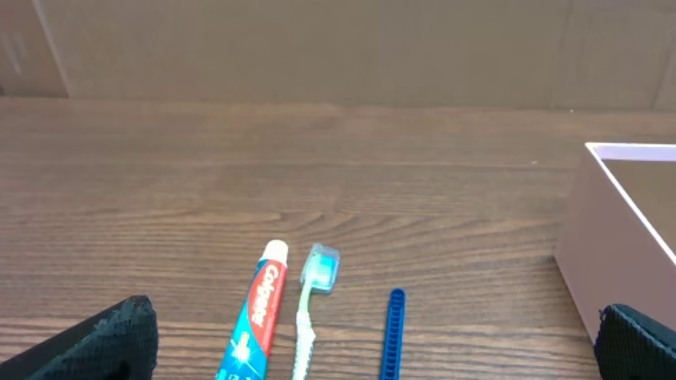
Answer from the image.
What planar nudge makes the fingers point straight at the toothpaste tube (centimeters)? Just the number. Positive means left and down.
7.4, 14.5
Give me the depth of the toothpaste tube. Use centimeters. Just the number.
25.8
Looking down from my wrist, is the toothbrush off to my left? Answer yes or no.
Yes
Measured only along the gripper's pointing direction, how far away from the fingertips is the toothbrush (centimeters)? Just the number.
19.6
